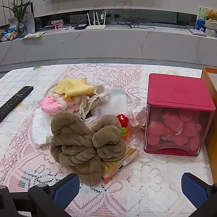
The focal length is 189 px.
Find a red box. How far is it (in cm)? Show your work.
Position in the image: (179, 113)
Endpoints: (146, 113), (212, 118)
Apparent size = sqrt((212 - 146)^2 + (118 - 113)^2) = 66 px
Actual size ≈ 11.7 cm
Depth = focal length * actual size / apparent size = 189 * 11.7 / 66 = 33.5 cm
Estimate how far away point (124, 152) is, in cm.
31.9
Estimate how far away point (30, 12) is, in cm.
161.1
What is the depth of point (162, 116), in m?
0.331
